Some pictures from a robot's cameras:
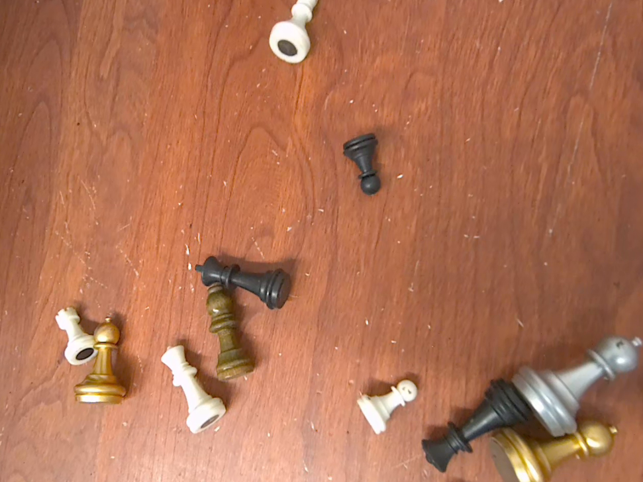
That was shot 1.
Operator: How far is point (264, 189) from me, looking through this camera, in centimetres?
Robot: Maybe 22.1 cm.
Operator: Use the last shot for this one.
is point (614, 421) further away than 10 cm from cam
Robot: yes
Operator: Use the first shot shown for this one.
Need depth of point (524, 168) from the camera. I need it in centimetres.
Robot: That's 19.9 cm.
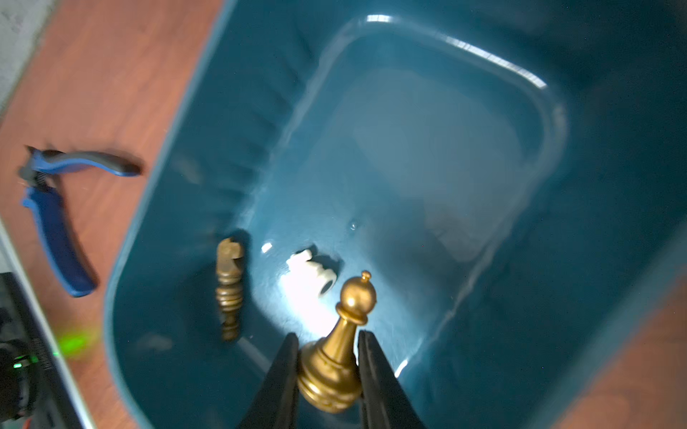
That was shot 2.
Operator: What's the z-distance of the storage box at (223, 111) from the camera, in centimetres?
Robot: 12.4 cm from the camera.
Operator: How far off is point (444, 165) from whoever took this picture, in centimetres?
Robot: About 12.9 cm from the camera.
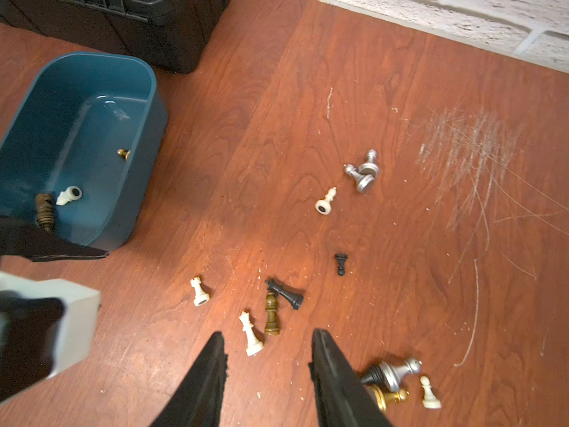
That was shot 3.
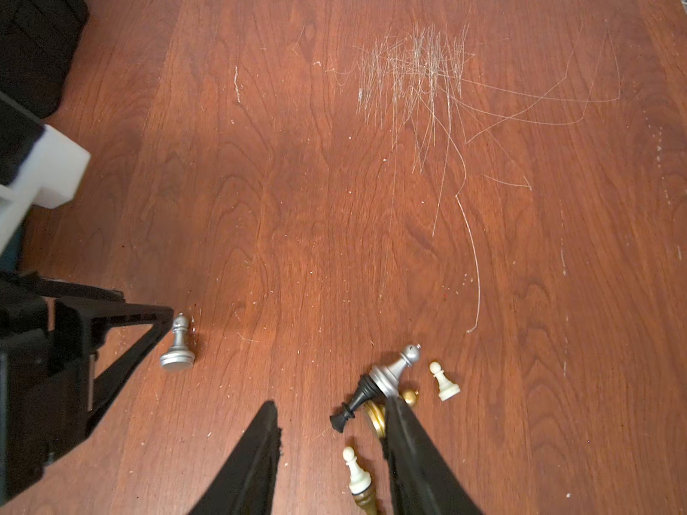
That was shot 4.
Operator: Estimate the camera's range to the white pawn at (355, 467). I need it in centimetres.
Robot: Around 20.1 cm.
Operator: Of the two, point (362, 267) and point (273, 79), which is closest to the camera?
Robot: The nearer one is point (362, 267).
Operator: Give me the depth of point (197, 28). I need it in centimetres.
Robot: 35.6 cm.
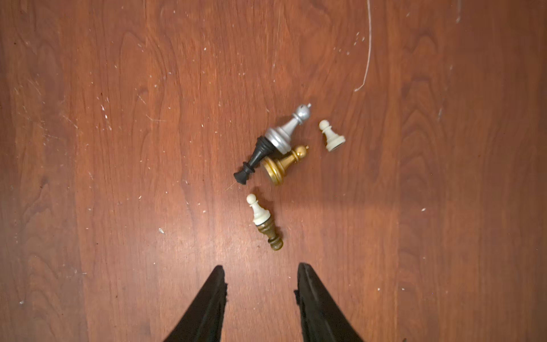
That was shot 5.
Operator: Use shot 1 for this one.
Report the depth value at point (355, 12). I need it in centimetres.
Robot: 22.5 cm or so.
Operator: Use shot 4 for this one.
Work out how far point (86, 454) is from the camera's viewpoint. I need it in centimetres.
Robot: It's 22.0 cm away.
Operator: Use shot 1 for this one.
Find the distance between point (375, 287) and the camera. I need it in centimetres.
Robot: The camera is 20.3 cm from point (375, 287).
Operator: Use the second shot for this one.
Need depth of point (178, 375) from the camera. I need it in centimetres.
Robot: Looks like 13.3 cm.
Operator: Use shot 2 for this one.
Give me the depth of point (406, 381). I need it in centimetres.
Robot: It's 13.5 cm away.
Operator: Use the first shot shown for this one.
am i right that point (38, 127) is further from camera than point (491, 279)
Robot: yes
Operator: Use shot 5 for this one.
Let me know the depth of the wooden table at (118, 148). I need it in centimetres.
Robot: It's about 18.0 cm away.
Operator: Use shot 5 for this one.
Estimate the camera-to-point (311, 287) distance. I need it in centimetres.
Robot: It's about 7.7 cm away.
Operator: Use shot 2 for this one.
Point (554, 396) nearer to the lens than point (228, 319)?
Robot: yes
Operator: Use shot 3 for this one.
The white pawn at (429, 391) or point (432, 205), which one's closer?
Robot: the white pawn at (429, 391)
